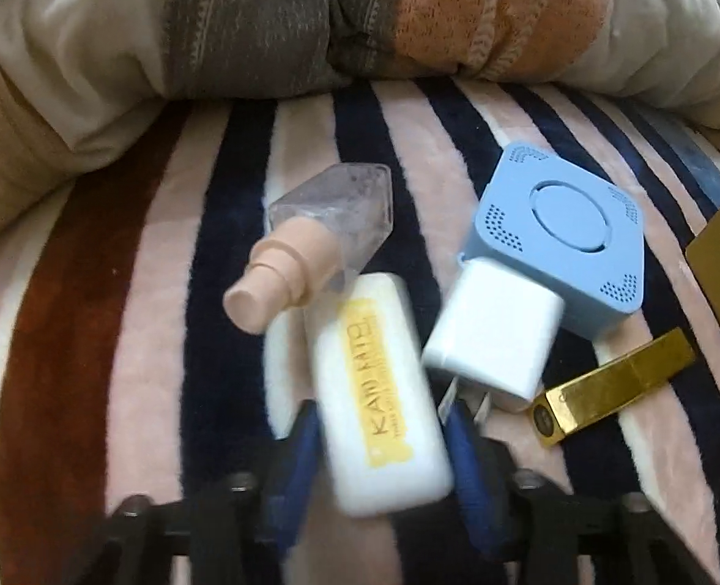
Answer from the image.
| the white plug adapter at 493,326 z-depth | 12.1 cm. |
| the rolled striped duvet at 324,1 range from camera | 17.1 cm. |
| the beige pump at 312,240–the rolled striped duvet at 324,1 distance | 16.5 cm. |
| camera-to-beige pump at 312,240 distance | 11.2 cm. |
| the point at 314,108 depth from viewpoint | 23.1 cm. |
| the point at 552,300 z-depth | 12.6 cm. |
